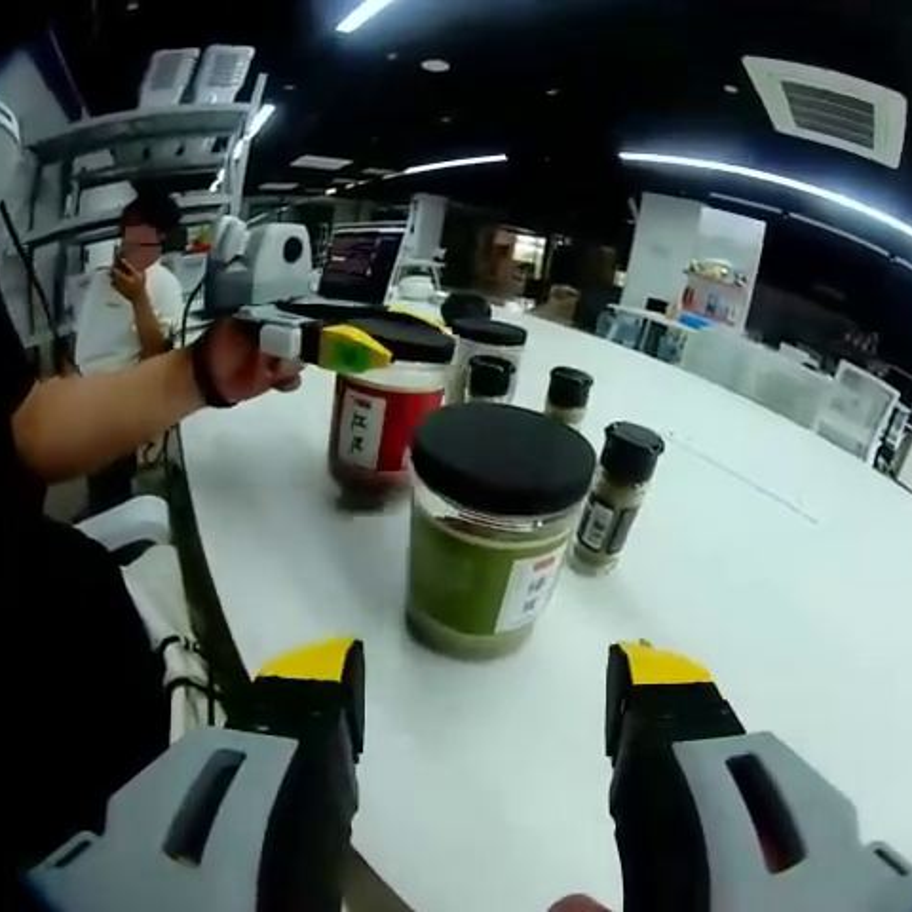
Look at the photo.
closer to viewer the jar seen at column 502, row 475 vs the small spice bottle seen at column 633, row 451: The jar.
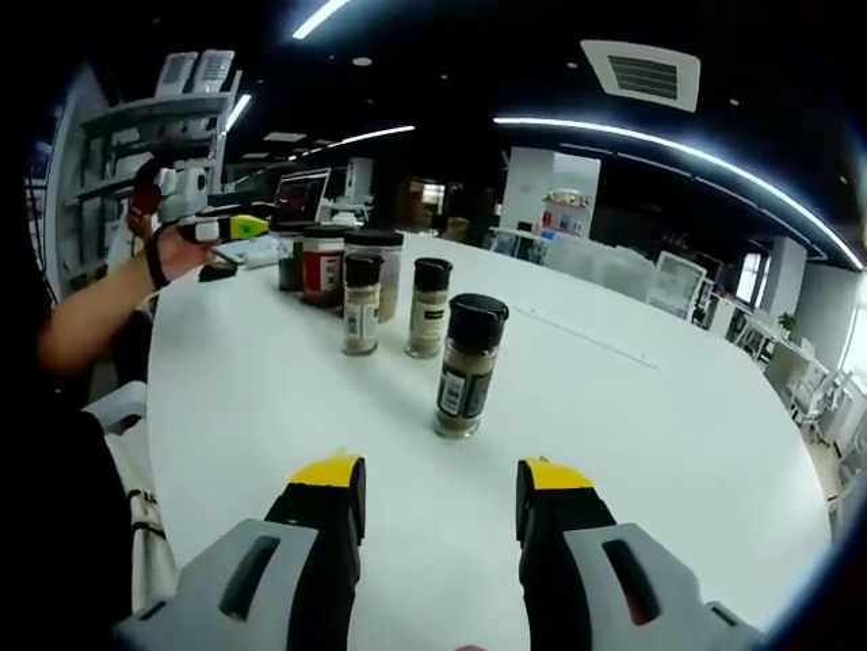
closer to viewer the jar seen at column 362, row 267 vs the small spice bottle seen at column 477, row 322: The small spice bottle.
